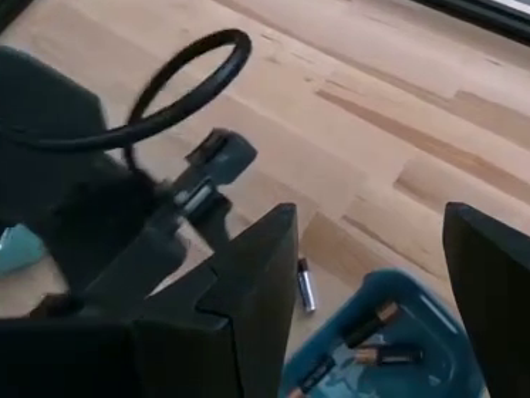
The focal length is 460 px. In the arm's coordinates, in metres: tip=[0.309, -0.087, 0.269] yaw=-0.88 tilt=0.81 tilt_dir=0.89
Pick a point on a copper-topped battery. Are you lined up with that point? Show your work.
Copper-topped battery: at (368, 326)
Where the gripper would land if lowered vertically: (420, 311)
Offset right in the picture ≈ -0.039 m
Offset up in the picture ≈ -0.009 m
Picture right, in the arm's axes = (cos(yaw), sin(yaw)) = (cos(-0.88), sin(-0.88)) = (0.637, -0.771)
Picture up, in the arm's axes = (-sin(yaw), cos(yaw)) = (0.771, 0.637)
Move = offset right · picture right + offset up · picture up = -0.039 · (0.637, -0.771) + (-0.009) · (0.771, 0.637) = (-0.032, 0.024) m
Goal = tip + move = (0.309, -0.087) + (-0.032, 0.024) = (0.277, -0.063) m
Distance to move = √((-0.032)² + 0.024²) = 0.040 m
Lined up (within 0.02 m)? 0.040 ≥ 0.02, so no
